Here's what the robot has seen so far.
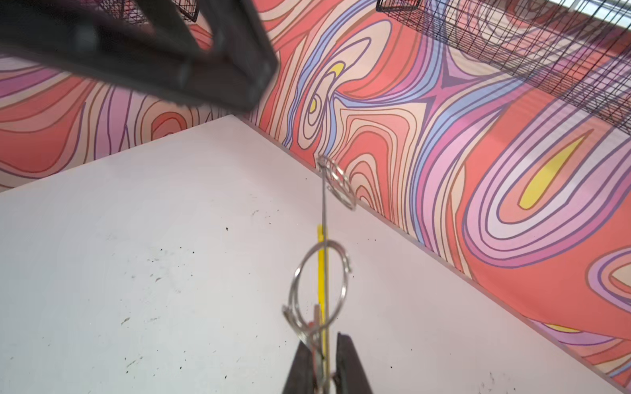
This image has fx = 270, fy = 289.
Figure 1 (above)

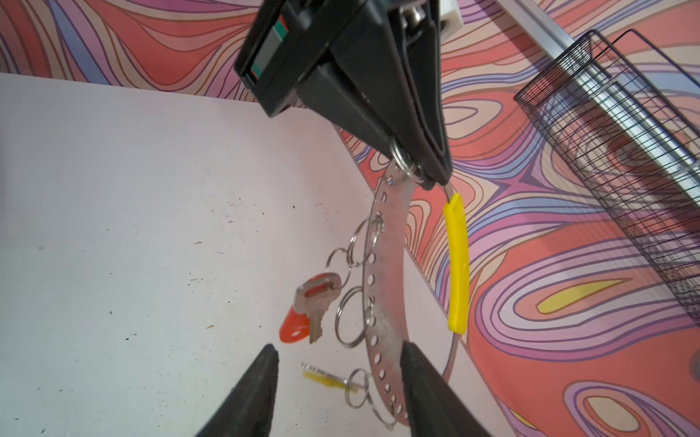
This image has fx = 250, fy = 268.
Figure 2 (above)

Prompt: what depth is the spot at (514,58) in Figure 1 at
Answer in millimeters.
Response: The spot at (514,58) in Figure 1 sits about 416 mm away.

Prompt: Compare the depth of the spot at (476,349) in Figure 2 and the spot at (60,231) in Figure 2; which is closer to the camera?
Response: It looks like the spot at (60,231) in Figure 2 is nearer.

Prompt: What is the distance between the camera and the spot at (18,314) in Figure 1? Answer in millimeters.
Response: That's 351 mm.

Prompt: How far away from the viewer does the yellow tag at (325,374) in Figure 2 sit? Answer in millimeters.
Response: That's 390 mm.

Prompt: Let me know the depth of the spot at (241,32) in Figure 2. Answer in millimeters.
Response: 536 mm, roughly.

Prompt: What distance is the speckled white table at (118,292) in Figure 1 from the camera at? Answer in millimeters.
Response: Estimated at 397 mm.

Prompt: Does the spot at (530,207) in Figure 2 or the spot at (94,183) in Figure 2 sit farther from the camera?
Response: The spot at (530,207) in Figure 2 is farther.

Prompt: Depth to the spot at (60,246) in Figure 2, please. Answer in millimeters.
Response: The camera is 303 mm from the spot at (60,246) in Figure 2.

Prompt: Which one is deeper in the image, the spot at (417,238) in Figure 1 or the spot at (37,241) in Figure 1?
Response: The spot at (417,238) in Figure 1 lies farther out.

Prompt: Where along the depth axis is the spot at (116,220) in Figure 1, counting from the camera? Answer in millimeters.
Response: It's about 477 mm away.

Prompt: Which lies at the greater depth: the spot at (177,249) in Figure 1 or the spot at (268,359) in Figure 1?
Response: The spot at (177,249) in Figure 1, by depth.

